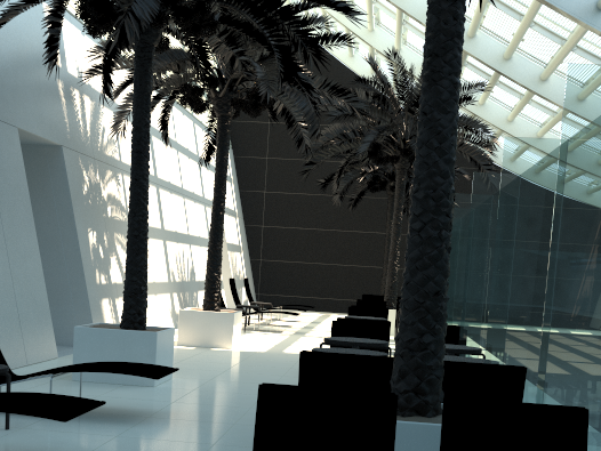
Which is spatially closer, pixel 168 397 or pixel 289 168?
pixel 168 397

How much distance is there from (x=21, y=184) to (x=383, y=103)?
460 inches

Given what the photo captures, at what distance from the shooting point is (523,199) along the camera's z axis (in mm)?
8387

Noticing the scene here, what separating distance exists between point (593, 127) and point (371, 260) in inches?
1218

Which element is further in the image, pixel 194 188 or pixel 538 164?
pixel 194 188

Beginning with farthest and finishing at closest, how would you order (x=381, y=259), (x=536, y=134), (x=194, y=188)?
(x=381, y=259) > (x=536, y=134) > (x=194, y=188)

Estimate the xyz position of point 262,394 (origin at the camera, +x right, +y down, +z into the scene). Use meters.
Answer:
(-0.19, 0.86, 5.01)

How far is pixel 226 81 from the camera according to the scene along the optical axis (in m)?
18.3

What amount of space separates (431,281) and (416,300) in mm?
145

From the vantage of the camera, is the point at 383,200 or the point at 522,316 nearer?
the point at 522,316

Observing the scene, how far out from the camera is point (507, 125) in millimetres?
29754

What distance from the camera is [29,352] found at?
1297 centimetres

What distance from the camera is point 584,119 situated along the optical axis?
5580 millimetres

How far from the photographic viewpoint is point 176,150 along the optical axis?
2607cm

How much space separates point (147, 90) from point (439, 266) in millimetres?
6953

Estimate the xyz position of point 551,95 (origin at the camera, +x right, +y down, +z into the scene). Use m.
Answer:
(5.68, -2.88, 23.68)

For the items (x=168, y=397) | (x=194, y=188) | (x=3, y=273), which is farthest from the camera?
(x=194, y=188)

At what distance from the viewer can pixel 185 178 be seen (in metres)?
26.7

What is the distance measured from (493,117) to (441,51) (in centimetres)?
2417

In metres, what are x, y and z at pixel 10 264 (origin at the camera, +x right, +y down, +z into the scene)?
(-3.78, 0.50, 12.95)

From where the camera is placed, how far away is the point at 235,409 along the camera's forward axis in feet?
33.1

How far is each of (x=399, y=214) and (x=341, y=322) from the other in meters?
13.0

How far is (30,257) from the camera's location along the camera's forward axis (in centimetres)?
1373
